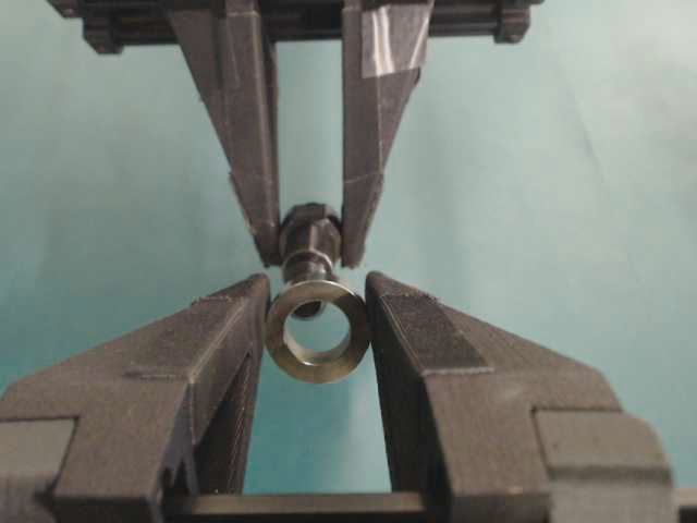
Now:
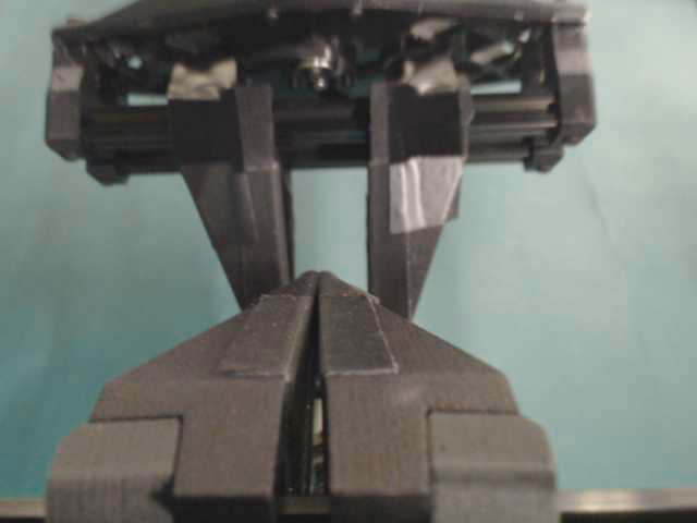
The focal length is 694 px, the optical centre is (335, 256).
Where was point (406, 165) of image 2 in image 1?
[377, 12]
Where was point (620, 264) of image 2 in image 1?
[602, 193]
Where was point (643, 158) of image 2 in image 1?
[627, 98]
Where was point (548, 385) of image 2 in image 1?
[530, 301]
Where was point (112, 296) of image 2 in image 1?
[108, 216]
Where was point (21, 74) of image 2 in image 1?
[20, 15]
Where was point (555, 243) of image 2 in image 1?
[540, 174]
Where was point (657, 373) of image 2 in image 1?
[636, 292]
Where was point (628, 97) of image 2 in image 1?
[614, 42]
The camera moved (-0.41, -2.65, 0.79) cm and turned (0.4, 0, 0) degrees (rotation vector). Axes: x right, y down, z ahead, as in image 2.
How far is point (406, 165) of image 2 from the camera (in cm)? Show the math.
Same point in image 1: (377, 12)
Lens distortion: small
Without the rotation = (377, 12) rotated by (-0.4, 0, 0) degrees = (377, 17)
Parallax in y = 17 - 165 = -148 px
Pixels from centre = 17 - 256 = -239 px
Depth = (focal length * move down - pixels from centre * move ahead) / parallax = (694 * (-2.65) - (-239) * 0.79) / (-148) = (-1839.1 - (-188.81)) / (-148) = -1650.29 / (-148) = 11.2 cm
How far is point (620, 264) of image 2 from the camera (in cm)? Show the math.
Same point in image 1: (602, 193)
Lens distortion: small
Without the rotation = (602, 193) rotated by (-0.4, 0, 0) degrees = (602, 198)
Parallax in y = 198 - 264 = -66 px
Pixels from centre = 198 - 256 = -58 px
Depth = (focal length * move down - pixels from centre * move ahead) / parallax = (694 * (-2.65) - (-58) * 0.79) / (-66) = (-1839.1 - (-45.82)) / (-66) = -1793.28 / (-66) = 27.2 cm
